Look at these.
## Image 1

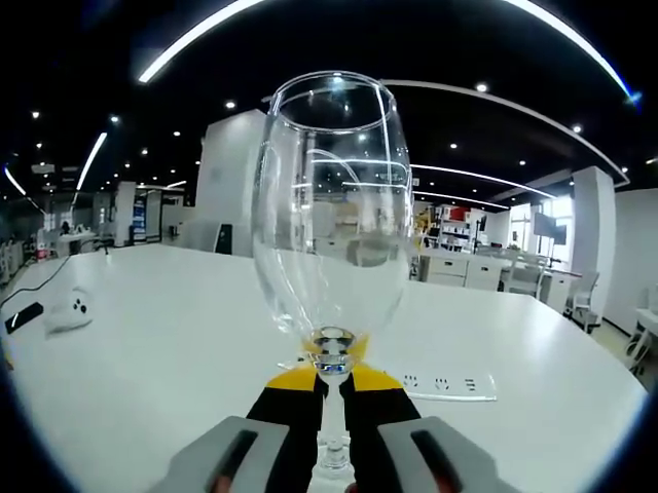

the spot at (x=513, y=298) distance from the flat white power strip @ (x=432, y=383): 697 millimeters.
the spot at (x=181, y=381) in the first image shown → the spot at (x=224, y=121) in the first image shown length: 3166 millimeters.
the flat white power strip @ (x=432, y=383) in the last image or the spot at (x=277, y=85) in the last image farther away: The spot at (x=277, y=85) in the last image.
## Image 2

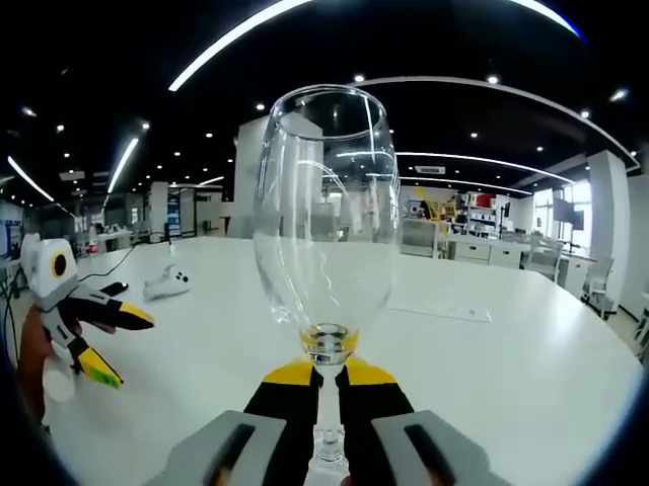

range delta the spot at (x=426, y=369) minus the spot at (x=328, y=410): 64 millimeters.
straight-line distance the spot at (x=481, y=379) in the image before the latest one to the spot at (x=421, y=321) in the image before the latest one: 224 millimeters.
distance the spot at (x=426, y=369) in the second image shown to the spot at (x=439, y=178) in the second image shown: 5818 millimeters.
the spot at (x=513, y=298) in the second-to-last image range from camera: 625 millimeters.
